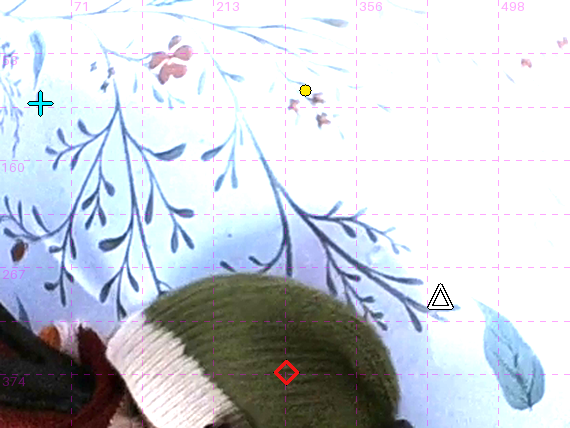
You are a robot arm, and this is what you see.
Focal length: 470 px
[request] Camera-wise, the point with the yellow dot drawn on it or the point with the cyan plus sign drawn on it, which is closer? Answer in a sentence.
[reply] For the point with the yellow dot drawn on it versus the point with the cyan plus sign drawn on it, closer to the camera is the point with the yellow dot drawn on it.
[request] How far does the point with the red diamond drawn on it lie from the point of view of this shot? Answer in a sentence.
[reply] The estimated depth of the point with the red diamond drawn on it from the camera is 8.1 cm.
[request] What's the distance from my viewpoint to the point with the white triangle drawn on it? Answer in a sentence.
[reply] The estimated depth of the point with the white triangle drawn on it from the camera is 9.3 cm.
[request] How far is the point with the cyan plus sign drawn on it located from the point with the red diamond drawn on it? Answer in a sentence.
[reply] The straight-line distance between the point with the cyan plus sign drawn on it and the point with the red diamond drawn on it is 13.3 cm.
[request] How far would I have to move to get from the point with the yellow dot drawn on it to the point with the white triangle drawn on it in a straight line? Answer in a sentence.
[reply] Between the point with the yellow dot drawn on it and the point with the white triangle drawn on it, the distance is 5.6 cm.
